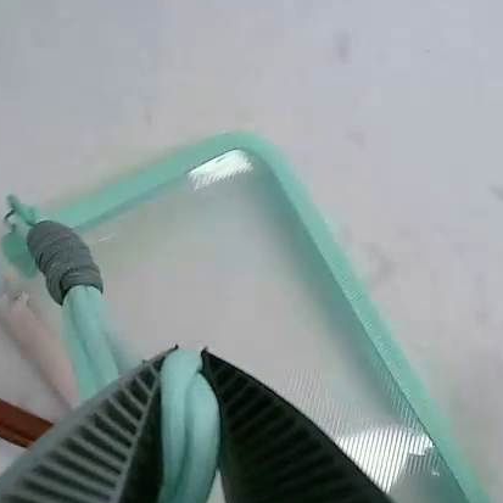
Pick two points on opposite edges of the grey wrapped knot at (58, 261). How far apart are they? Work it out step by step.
Actual size ≈ 1.6 cm
Opposite edges: (40, 271), (88, 248)
Size in pixels = √((88 - 40)² + (271 - 248)²) = 53 px
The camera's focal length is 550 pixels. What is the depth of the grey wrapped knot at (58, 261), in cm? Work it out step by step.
Distance from the camera = focal length · actual size / size in pixels = 550 · 1.6 / 53 = 16.6 cm
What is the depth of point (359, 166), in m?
0.253
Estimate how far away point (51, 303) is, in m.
0.253
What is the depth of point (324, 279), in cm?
25.0
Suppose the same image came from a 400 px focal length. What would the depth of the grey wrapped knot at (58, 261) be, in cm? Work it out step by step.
Distance from the camera = focal length · actual size / size in pixels = 400 · 1.6 / 53 = 12.1 cm
